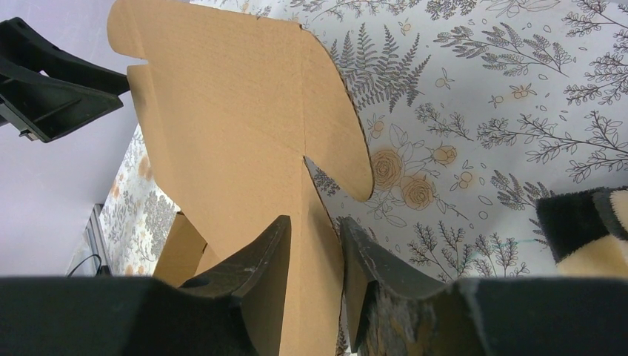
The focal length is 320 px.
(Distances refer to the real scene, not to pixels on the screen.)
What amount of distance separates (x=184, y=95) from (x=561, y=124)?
0.280 m

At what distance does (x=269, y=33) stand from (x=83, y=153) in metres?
0.797

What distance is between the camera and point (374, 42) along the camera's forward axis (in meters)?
0.333

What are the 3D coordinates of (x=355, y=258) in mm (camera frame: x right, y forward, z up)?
(11, 95, -23)

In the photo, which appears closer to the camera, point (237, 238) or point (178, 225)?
point (237, 238)

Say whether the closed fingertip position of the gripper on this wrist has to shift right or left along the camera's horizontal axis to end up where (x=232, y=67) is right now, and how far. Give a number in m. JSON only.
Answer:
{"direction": "left", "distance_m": 0.048}

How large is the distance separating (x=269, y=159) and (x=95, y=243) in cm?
79.6

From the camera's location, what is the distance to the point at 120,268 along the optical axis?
25.85 inches

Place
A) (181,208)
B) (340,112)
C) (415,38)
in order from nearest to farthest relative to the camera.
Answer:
(340,112), (415,38), (181,208)

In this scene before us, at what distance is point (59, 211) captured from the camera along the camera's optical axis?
0.786 metres

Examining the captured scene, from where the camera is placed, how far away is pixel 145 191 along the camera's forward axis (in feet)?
2.101

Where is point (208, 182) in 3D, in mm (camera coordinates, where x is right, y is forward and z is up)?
(-96, 283, 0)

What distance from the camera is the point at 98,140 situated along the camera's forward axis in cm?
74.9

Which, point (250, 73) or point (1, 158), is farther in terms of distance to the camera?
point (1, 158)

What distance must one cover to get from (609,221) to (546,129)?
0.075m

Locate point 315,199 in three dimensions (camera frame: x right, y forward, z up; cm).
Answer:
(-0.1, 16.1, -0.9)

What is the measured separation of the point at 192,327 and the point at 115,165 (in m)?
0.910

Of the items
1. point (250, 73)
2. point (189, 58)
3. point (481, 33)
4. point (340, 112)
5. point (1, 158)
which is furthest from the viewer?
point (1, 158)

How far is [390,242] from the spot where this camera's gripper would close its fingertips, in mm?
155

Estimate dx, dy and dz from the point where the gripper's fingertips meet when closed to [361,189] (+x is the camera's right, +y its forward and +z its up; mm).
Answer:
(19, -17, 15)

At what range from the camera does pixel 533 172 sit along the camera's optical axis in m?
0.224

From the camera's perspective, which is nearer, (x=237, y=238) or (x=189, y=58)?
(x=189, y=58)

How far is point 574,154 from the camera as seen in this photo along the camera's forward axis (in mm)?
211

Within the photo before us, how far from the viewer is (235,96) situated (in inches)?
7.61

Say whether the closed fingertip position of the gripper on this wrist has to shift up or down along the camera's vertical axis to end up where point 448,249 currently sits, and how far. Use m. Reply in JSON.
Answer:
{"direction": "down", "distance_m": 0.035}

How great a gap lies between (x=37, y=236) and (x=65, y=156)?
0.238m

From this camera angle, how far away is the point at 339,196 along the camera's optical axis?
330 millimetres
